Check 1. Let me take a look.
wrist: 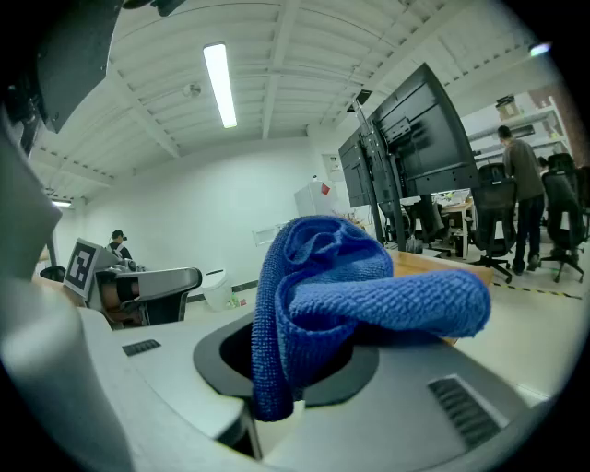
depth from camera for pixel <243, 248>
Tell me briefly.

It's about 2.41 meters away.

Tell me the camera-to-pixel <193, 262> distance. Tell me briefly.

It's roughly 2.21 meters from the lens.

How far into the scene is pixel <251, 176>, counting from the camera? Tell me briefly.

Roughly 2.36 meters from the viewpoint.

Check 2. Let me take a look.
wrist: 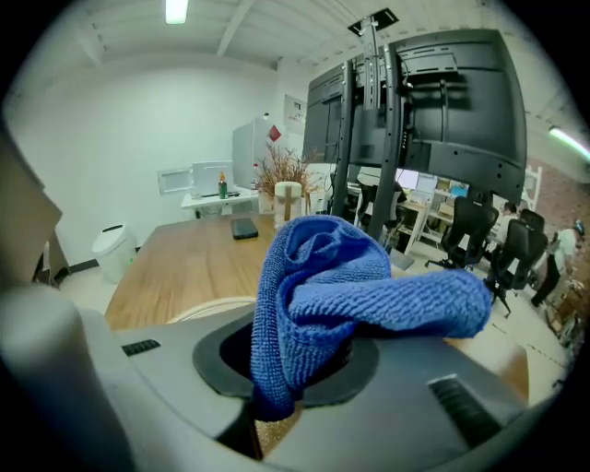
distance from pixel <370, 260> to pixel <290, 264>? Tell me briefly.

approx 0.05 meters

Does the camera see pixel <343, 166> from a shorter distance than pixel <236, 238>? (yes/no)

No

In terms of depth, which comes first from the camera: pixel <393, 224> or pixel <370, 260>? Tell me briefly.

The closer one is pixel <370, 260>.

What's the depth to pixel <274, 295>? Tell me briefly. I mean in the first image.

Looks like 0.07 meters.

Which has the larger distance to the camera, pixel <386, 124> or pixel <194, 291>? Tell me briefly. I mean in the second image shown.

Pixel <386, 124>, I'd say.

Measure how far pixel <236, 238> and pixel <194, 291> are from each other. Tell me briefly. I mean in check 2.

Close to 0.21 meters.

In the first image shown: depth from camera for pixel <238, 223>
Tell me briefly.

2.36 meters.

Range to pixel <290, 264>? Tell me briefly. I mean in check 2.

Around 0.08 meters.

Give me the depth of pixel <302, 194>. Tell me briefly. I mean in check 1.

Looks like 2.23 meters.

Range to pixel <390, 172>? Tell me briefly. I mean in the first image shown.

Roughly 0.70 meters from the viewpoint.

